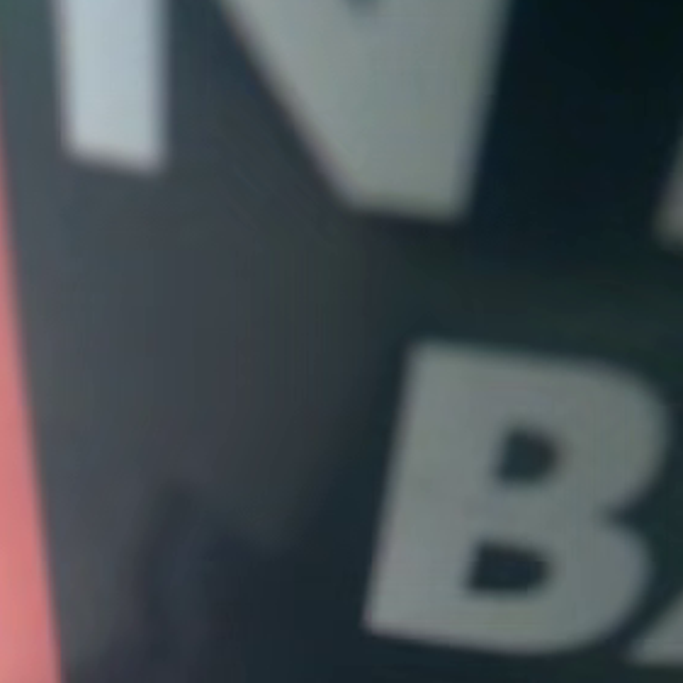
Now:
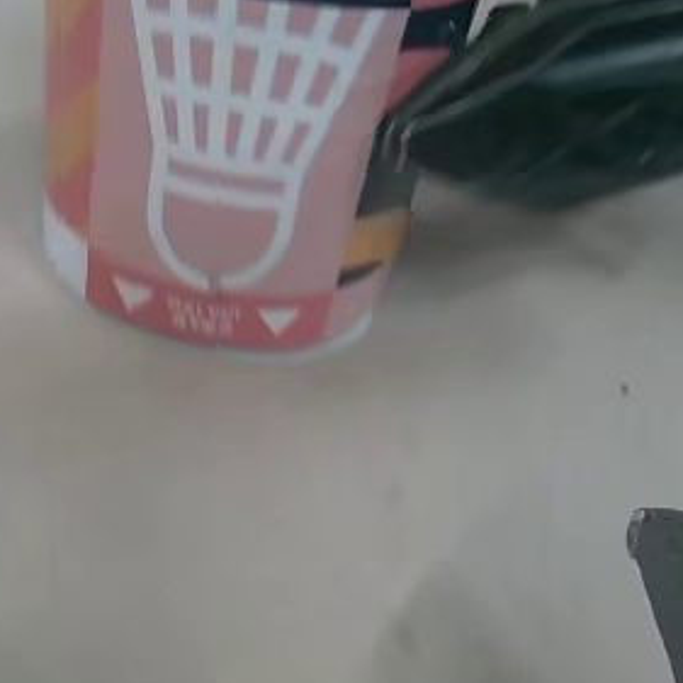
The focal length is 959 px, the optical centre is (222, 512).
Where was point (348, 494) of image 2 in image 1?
out of view
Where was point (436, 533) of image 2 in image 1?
out of view
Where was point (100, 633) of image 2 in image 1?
out of view
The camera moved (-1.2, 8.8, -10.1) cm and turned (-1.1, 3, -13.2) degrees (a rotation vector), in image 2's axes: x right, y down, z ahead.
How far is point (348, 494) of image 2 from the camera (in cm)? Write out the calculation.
Match in image 1: out of view, so can't triangulate
Estimated depth ≈ 14.8 cm
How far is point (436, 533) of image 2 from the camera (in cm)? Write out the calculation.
Match in image 1: out of view, so can't triangulate
Estimated depth ≈ 14.6 cm
